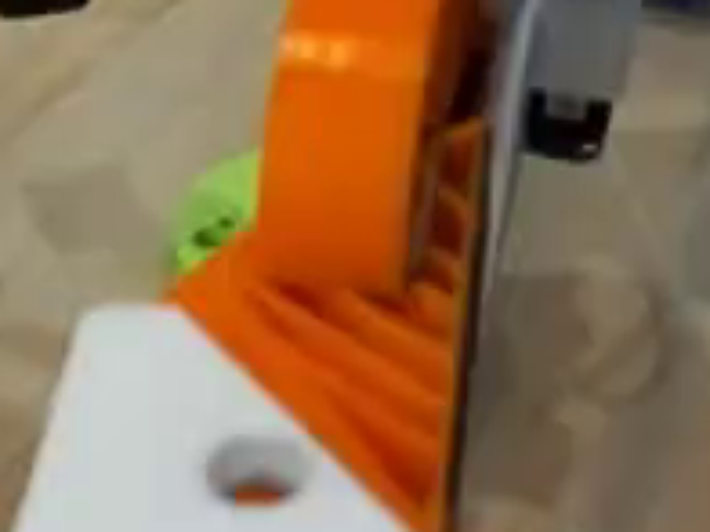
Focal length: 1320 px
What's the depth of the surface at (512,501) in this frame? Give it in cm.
It's about 35.8 cm away.
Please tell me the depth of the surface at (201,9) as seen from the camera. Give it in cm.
Around 54.5 cm.
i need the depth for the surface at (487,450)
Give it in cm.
Its depth is about 37.1 cm.
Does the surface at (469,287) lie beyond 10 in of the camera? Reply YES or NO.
NO
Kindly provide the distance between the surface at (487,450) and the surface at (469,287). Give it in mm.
Around 208 mm.
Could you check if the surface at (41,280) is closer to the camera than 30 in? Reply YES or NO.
YES
